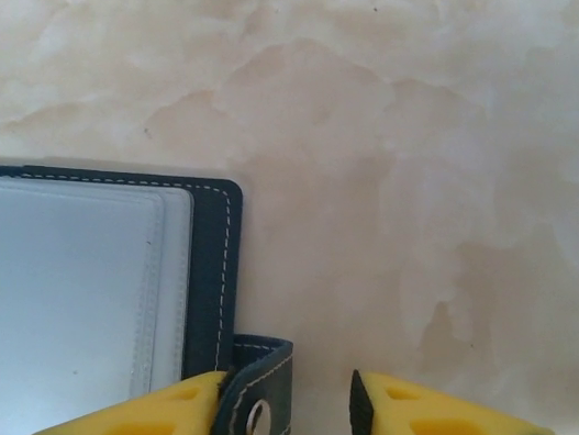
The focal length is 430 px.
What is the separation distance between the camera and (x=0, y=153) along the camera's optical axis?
0.119 m

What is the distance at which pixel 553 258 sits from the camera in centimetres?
12.1

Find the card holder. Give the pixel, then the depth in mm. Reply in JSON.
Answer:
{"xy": [82, 313], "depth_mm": 102}

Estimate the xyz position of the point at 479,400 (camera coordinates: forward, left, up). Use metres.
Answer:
(0.116, -0.052, -0.050)

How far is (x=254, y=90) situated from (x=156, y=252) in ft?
0.173

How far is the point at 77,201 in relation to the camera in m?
0.108

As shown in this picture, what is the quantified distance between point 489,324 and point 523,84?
0.070 metres

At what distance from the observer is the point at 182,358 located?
0.344 feet

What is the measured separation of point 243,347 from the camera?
0.112 metres

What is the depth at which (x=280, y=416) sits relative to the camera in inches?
4.04

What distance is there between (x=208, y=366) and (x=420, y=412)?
0.181 feet

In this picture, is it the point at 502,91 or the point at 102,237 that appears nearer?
the point at 102,237

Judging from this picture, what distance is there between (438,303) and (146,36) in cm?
11.2

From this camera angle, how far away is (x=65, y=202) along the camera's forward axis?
107 millimetres

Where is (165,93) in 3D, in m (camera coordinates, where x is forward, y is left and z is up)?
(0.123, 0.035, 0.035)

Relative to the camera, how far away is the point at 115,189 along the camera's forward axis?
0.359 ft
